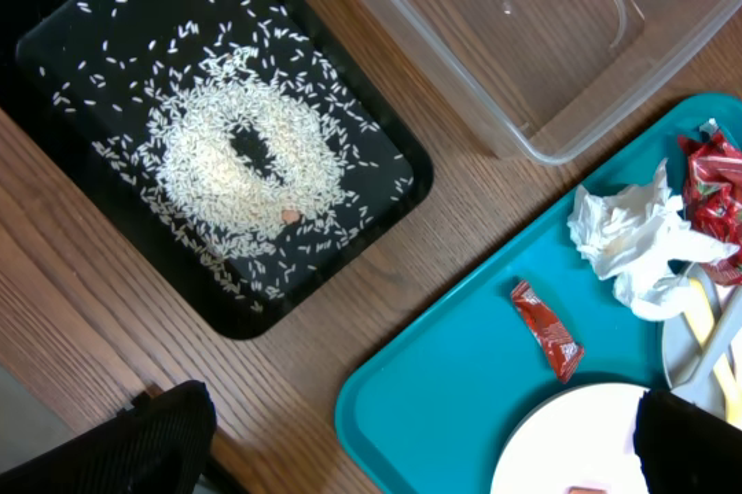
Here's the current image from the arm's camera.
Q: Which side of the image would the red candy wrapper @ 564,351 move toward on its way to the black tray @ 65,132, the left or the right? Answer in JSON.
A: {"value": "left"}
Q: Name the horizontal side of the teal tray @ 439,398, as seen in the picture, where the gripper is. Answer in JSON.
A: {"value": "left"}
Q: For moving the teal tray @ 439,398 to the black tray @ 65,132, state the direction in the image: up or down. Answer in JSON.
A: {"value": "up"}
